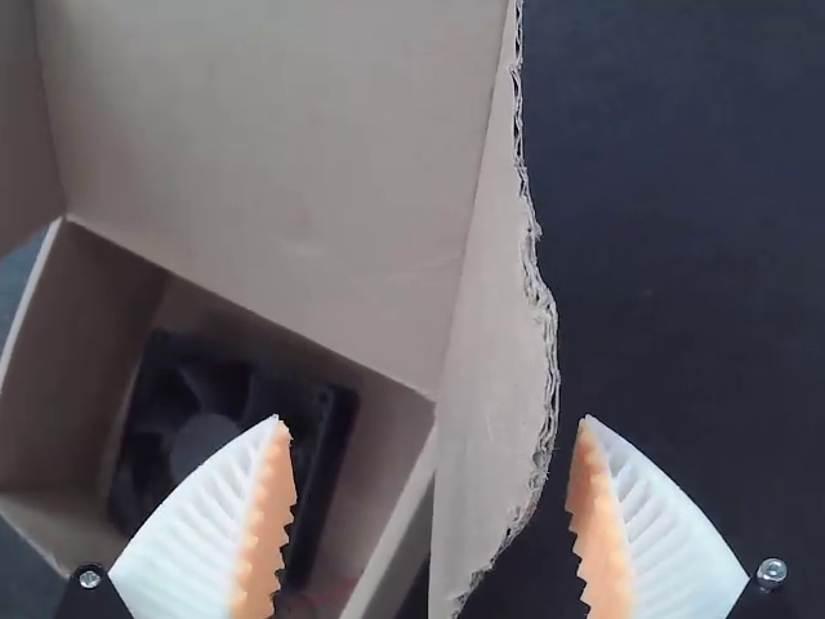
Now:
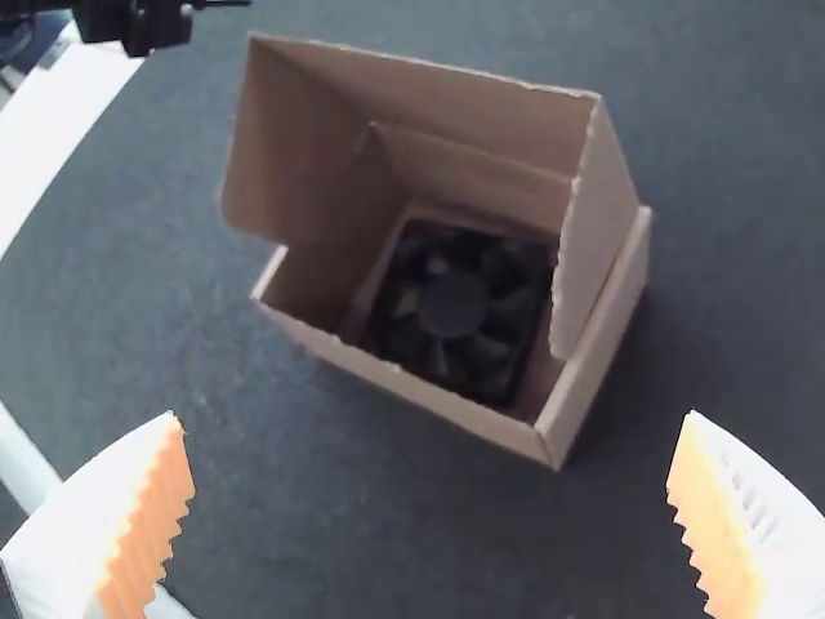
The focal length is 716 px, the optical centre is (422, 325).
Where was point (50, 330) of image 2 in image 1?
out of view
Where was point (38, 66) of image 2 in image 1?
out of view
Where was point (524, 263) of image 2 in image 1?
[303, 409]
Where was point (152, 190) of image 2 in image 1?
out of view
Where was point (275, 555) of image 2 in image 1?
out of view
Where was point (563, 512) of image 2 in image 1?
out of view
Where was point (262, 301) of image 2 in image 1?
out of view
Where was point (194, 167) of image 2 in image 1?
out of view
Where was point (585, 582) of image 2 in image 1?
out of view
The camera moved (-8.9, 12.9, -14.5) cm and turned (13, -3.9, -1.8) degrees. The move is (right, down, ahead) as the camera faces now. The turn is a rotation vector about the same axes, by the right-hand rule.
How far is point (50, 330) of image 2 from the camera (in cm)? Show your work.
Match in image 1: out of view, so can't triangulate
Depth ≈ 53.0 cm
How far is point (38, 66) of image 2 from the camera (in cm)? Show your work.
Match in image 1: out of view, so can't triangulate
Depth ≈ 73.5 cm
